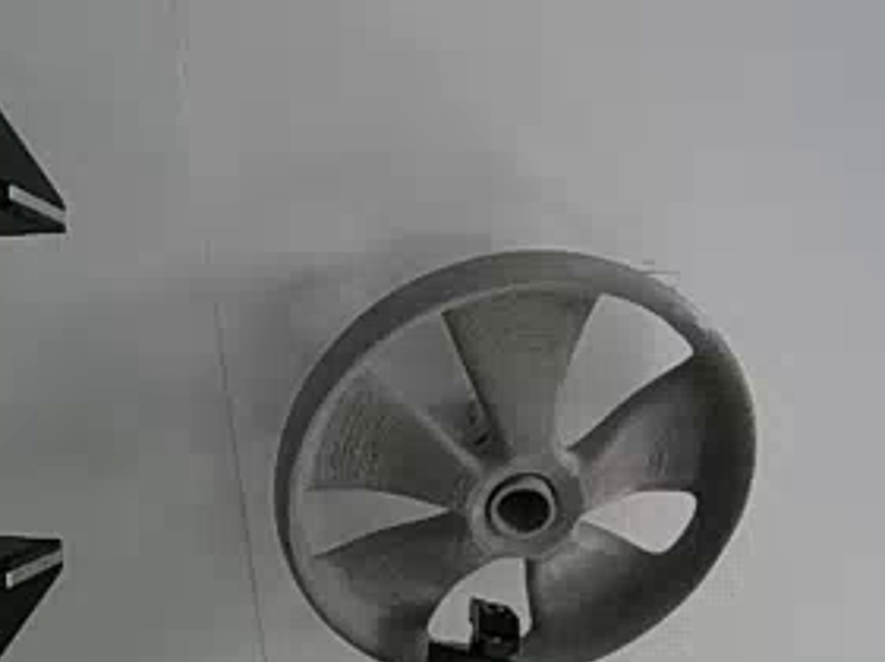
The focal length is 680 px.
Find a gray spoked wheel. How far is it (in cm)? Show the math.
Location: (521, 354)
Endpoints: (276, 472), (755, 452)
Size in the image = √((755 - 276)² + (472 - 452)²) = 479 px
Real size ≈ 27.7 cm
Distance = focal length × real size / size in the image = 680 × 27.7 / 479 = 39.3 cm
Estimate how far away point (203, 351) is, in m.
0.490
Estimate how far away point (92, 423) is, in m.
0.523
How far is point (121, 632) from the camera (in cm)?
60.8
